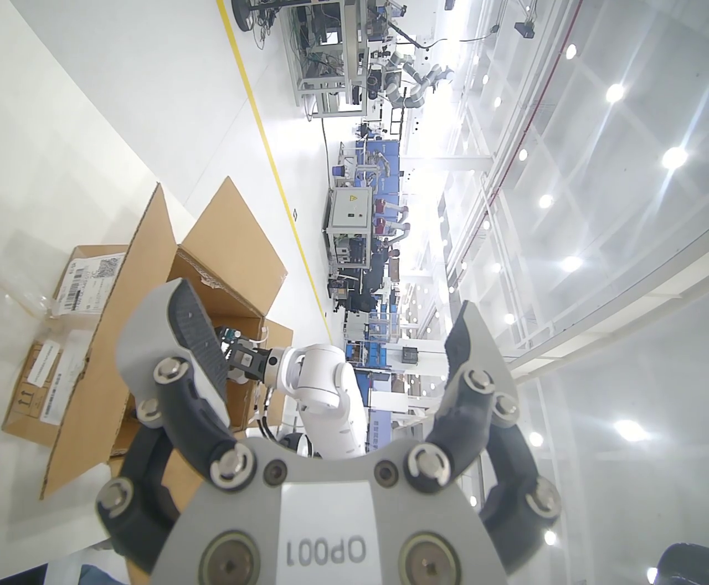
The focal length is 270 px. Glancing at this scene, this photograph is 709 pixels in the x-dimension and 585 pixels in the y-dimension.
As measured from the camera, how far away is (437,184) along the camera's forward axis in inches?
264.12

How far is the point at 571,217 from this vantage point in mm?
3728

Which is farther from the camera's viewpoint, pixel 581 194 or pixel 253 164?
pixel 581 194

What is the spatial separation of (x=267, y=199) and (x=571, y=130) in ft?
15.01

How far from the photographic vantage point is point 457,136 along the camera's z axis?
248.74 inches

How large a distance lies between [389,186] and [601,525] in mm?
6433

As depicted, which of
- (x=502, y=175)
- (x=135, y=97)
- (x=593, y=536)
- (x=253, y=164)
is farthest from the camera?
(x=502, y=175)

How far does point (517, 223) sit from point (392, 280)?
2.83m

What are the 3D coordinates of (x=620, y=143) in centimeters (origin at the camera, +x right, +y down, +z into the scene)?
(341.4, -173.2, 287.2)

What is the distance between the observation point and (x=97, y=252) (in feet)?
1.18

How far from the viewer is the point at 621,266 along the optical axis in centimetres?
294.9

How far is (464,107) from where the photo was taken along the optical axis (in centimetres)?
586.4

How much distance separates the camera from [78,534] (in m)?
0.33

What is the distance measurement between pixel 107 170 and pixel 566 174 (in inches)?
211.67

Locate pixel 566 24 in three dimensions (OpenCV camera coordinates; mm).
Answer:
(3262, -3729, 3244)

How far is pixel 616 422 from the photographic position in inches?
113.32

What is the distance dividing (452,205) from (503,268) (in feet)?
7.38

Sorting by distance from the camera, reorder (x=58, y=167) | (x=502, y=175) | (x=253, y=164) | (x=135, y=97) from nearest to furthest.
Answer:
(x=58, y=167), (x=135, y=97), (x=253, y=164), (x=502, y=175)

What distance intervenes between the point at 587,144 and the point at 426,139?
3.66 meters

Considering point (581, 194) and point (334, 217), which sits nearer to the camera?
point (581, 194)

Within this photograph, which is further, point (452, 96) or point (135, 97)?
point (452, 96)

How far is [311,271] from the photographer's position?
13.434ft

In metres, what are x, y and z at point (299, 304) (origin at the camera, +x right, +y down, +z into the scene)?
(-0.498, 0.220, 3.531)
